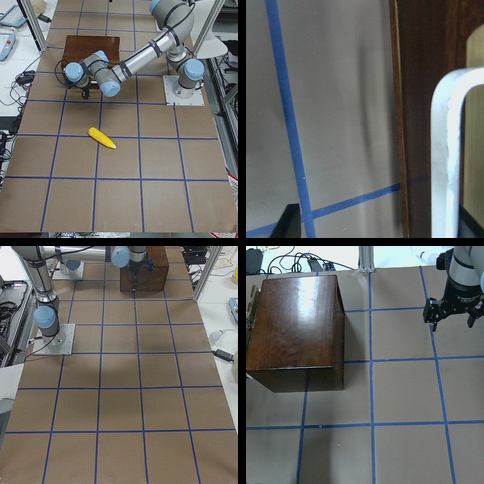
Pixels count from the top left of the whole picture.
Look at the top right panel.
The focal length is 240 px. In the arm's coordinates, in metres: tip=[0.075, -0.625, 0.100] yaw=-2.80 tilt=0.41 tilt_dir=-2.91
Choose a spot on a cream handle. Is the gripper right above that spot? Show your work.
Cream handle: pixel (448, 152)
Spot straight below the gripper: (325, 162)
Offset right in the image ≈ 0.025 m
Offset up in the image ≈ 0.046 m
Image right, in the arm's axes = (cos(yaw), sin(yaw)) = (cos(-2.80), sin(-2.80)) = (-0.942, -0.335)
Image up, in the arm's axes = (-sin(yaw), cos(yaw)) = (0.335, -0.942)
Move = offset right × image right + offset up × image up = 0.025 × (-0.942, -0.335) + 0.046 × (0.335, -0.942) = (-0.008, -0.052) m
Goal = tip + move = (0.075, -0.625) + (-0.008, -0.052) = (0.067, -0.677) m
Length of the move = √((-0.008)² + (-0.052)²) = 0.053 m
Lined up (within 0.02 m)? 0.053 ≥ 0.02, so no
